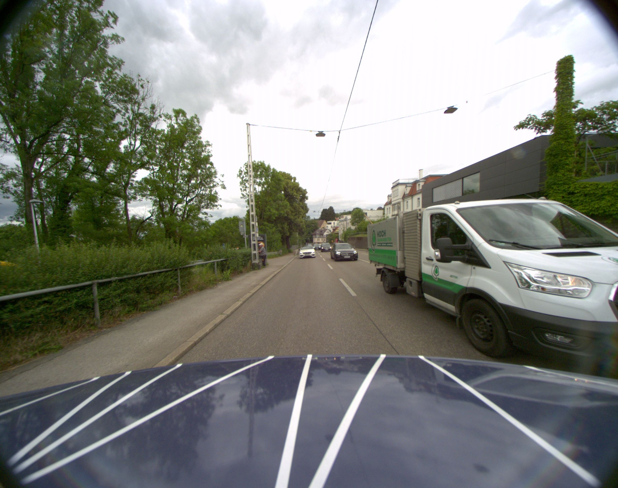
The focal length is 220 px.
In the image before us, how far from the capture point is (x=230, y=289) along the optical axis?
8079 mm

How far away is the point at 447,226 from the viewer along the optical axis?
14.0 feet

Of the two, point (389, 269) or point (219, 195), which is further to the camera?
point (219, 195)

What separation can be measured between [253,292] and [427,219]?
5821 mm

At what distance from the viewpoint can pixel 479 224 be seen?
4633mm

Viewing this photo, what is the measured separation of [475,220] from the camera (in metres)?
4.23

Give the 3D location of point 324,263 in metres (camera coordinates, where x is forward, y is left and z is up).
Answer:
(17.40, -1.15, -1.34)

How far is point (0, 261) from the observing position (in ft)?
11.6

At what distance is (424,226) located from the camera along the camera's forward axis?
4.30 meters

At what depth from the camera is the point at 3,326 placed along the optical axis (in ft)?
9.56

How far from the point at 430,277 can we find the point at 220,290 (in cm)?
693

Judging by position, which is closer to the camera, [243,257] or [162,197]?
[243,257]

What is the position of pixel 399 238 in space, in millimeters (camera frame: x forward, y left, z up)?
(5258, -2149, 184)

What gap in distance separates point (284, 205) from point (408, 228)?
28.0 meters

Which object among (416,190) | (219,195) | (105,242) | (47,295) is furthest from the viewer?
(416,190)

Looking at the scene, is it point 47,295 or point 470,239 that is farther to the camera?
point 470,239

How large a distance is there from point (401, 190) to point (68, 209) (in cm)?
5105

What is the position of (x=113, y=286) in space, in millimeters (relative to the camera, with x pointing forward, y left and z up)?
(4390, 3971, -813)

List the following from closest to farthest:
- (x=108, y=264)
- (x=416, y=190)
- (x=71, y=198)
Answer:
(x=108, y=264) < (x=71, y=198) < (x=416, y=190)

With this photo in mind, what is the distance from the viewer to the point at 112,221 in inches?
948

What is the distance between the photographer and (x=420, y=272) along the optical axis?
4238 millimetres

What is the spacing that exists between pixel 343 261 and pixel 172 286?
13.1 meters

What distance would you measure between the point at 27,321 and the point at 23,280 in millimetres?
641
